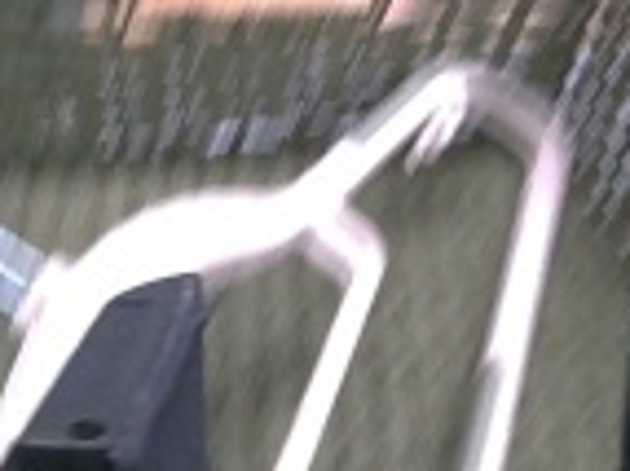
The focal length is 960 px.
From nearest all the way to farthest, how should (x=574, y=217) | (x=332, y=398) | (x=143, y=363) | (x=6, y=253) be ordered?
(x=143, y=363) < (x=332, y=398) < (x=6, y=253) < (x=574, y=217)

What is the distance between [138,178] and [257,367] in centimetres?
9.4

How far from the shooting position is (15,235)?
1.081 feet

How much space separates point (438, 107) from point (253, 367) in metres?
0.130

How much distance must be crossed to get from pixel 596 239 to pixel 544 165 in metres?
0.040

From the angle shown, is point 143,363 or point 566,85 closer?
point 143,363

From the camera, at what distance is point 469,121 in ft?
1.239

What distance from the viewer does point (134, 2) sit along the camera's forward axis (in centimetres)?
31.4

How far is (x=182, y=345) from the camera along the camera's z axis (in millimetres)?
91

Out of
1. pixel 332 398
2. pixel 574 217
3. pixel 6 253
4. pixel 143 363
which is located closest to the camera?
pixel 143 363

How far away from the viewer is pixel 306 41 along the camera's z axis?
339 mm

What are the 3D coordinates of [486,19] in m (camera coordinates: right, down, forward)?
(0.062, -0.078, 0.351)

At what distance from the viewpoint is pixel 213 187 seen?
35.6 cm

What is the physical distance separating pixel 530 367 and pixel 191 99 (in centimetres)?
15.0

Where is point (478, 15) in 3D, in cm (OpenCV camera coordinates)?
(5.8, -7.9, 34.9)

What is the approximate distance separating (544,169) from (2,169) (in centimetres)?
20.6

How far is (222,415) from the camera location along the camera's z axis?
28.8cm

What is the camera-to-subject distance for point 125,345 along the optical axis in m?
0.089

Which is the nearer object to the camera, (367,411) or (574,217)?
(367,411)

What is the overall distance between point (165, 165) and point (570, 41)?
0.522 ft

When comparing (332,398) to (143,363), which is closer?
(143,363)

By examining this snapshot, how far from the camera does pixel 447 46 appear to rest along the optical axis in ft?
1.163

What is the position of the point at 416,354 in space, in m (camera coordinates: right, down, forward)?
(0.033, 0.039, 0.313)
